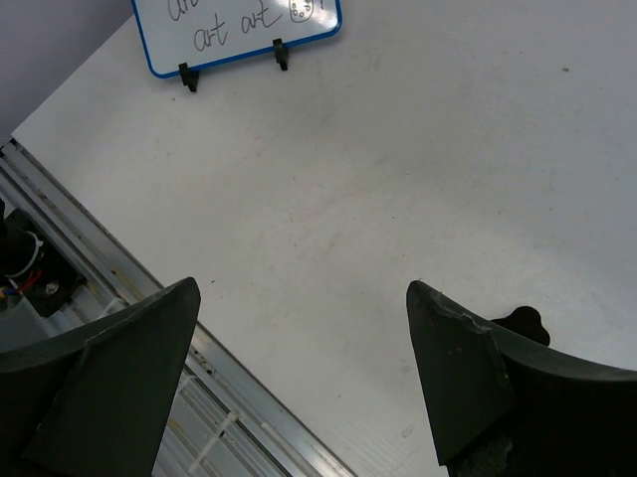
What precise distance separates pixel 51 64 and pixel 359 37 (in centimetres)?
57.0

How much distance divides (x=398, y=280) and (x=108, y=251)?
1.261ft

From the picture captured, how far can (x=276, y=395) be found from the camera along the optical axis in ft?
1.258

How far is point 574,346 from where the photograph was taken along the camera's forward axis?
0.333 meters

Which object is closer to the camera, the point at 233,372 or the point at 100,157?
the point at 233,372

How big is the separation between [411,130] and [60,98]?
62.0 centimetres

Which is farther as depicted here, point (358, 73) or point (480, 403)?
point (358, 73)

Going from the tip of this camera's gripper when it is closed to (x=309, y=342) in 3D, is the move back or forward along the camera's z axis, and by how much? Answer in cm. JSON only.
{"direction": "forward", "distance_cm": 24.7}

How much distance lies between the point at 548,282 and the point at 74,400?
0.385 metres

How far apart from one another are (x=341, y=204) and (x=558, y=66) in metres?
0.295

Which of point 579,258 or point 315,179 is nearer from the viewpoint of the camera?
point 579,258

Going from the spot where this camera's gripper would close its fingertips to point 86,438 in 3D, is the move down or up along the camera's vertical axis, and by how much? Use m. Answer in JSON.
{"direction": "down", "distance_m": 0.023}

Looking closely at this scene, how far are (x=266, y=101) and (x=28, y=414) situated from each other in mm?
531

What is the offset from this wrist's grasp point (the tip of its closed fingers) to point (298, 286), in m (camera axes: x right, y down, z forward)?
(-0.016, 0.029, 0.274)

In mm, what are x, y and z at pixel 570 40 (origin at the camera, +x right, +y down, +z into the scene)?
(295, -239, 450)

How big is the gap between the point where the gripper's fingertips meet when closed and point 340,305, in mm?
259

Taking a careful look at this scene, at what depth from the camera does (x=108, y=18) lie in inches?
28.92

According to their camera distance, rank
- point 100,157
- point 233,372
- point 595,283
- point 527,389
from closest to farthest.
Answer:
point 527,389 < point 595,283 < point 233,372 < point 100,157

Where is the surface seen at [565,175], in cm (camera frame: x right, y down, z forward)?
(25.1, -7.0, 39.2)

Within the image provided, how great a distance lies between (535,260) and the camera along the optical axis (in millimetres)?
368

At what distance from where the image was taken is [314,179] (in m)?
0.471

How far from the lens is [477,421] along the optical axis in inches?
3.38

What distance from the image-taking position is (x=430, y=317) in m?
0.119

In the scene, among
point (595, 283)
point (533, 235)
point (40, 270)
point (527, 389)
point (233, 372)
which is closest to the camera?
point (527, 389)

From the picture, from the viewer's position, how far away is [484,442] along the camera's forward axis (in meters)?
0.082

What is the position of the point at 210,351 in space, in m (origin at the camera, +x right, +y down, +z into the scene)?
(-0.118, 0.117, 0.424)

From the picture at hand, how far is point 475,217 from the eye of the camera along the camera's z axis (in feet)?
1.313
